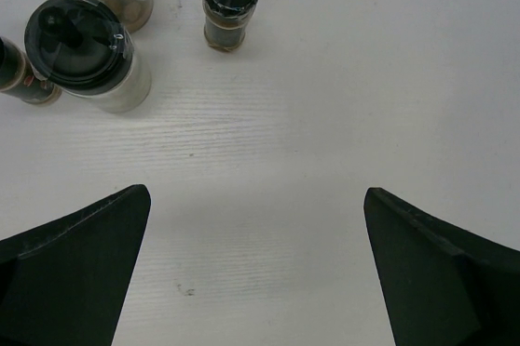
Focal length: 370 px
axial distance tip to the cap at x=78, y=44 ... 0.113m
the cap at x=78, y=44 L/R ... Left
